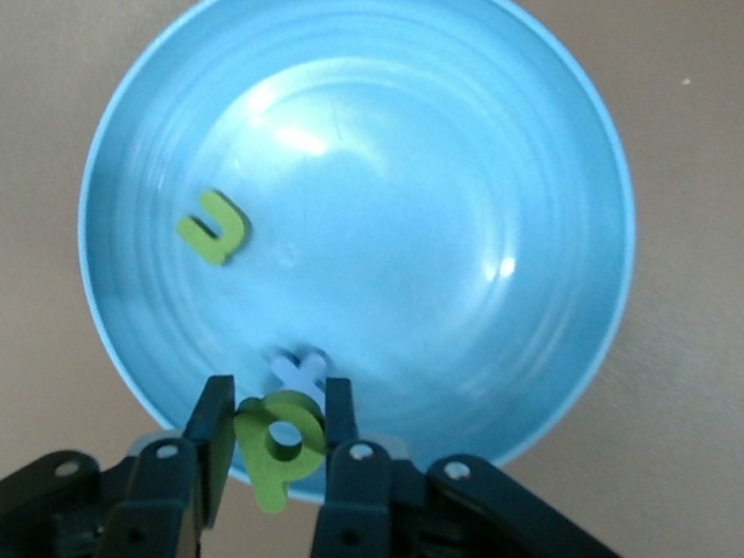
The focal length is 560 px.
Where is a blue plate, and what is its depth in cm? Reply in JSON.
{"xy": [418, 154], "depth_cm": 21.4}
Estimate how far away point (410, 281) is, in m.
0.221
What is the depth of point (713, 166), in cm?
21.3
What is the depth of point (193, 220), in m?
0.219
